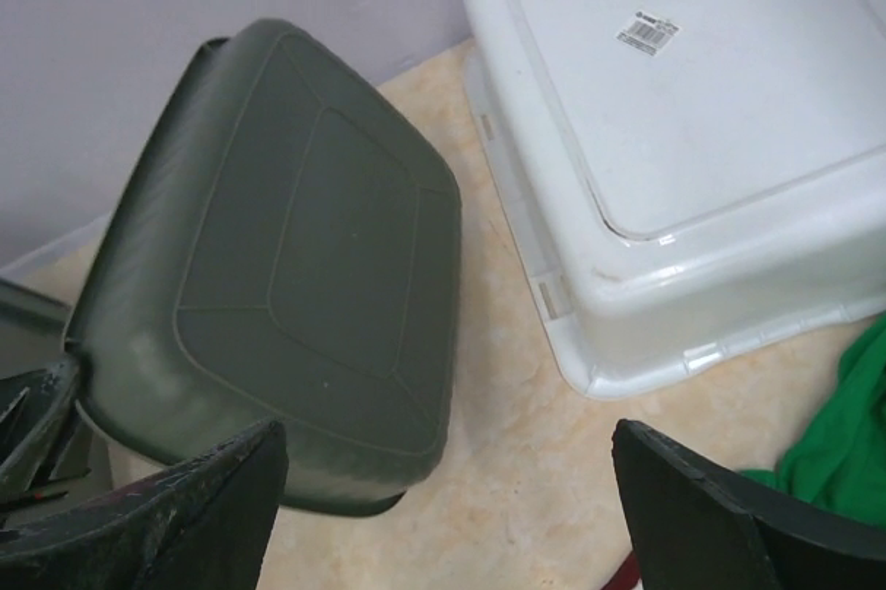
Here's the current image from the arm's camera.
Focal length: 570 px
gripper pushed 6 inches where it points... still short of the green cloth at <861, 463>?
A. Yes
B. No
B
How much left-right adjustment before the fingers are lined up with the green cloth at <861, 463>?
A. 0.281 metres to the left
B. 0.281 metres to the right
B
